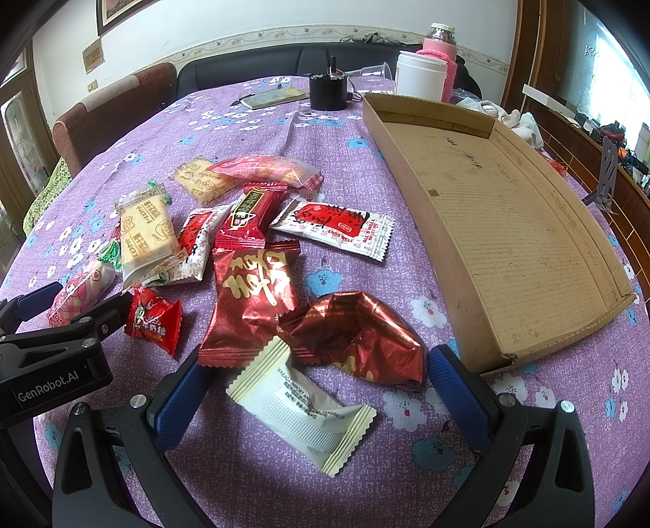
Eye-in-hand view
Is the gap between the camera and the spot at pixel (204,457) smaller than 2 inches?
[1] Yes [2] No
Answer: [2]
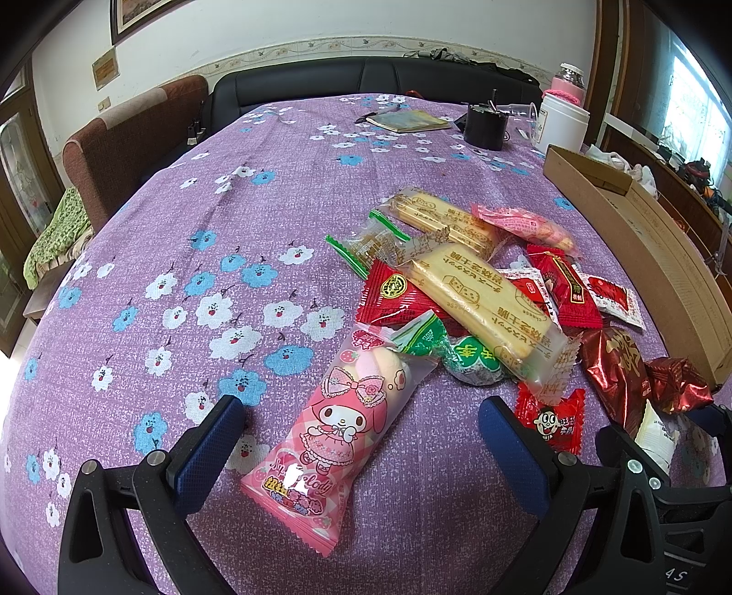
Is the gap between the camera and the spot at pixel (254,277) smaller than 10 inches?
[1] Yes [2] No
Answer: [1]
